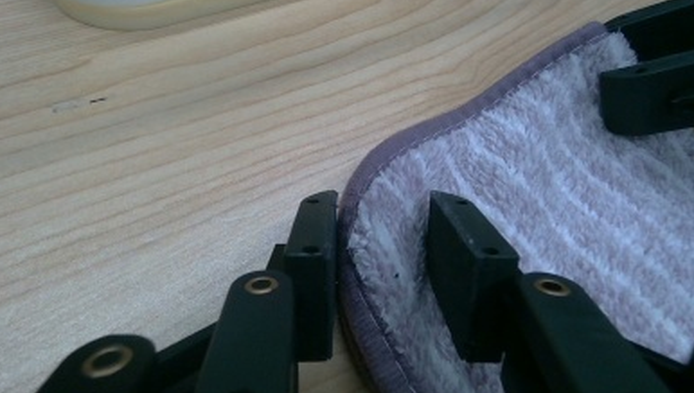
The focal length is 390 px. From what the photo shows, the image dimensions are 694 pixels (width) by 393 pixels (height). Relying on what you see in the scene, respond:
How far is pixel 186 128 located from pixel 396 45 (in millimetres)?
94

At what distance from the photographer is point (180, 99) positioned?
0.138 metres

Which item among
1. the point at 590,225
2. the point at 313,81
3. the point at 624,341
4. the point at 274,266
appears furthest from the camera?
the point at 313,81

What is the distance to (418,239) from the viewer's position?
0.094 metres

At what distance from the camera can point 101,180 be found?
0.117 metres

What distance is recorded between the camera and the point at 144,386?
5.3 centimetres

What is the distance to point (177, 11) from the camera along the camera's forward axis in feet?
0.511

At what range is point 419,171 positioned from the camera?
0.104 m

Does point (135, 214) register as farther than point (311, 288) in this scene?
Yes

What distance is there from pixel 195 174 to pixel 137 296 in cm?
4.0

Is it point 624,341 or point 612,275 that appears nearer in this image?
point 624,341

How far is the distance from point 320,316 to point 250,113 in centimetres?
8.8

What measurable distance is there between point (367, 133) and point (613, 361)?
10.3 centimetres

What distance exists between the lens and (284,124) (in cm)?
13.7

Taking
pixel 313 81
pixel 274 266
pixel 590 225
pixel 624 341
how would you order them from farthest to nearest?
pixel 313 81, pixel 590 225, pixel 274 266, pixel 624 341

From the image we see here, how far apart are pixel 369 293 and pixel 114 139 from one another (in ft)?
0.325

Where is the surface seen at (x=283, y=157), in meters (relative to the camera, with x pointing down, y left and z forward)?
(-0.013, 0.021, 0.129)

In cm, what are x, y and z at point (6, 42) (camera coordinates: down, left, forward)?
(-5.7, 12.6, 14.3)

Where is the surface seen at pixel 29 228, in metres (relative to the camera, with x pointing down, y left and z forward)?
(0.009, 0.088, 0.106)

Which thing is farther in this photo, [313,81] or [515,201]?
[313,81]

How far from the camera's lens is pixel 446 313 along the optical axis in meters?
0.082

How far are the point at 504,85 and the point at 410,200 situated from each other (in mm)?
71

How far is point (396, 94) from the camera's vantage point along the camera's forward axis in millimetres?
152
